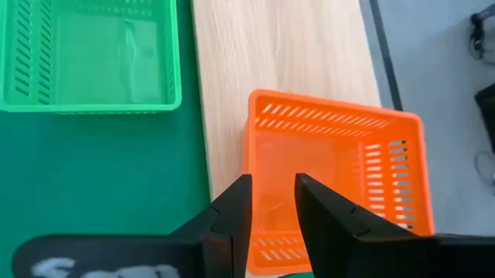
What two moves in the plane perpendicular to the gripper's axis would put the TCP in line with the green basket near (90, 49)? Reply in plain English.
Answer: In gripper coordinates, pointing the fingers straight at the green basket near (90, 49) calls for a shift of 156 millimetres to the left and 54 millimetres up.
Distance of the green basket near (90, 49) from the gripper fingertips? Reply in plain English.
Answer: Measured from the fingertips, the green basket near (90, 49) is 220 millimetres away.
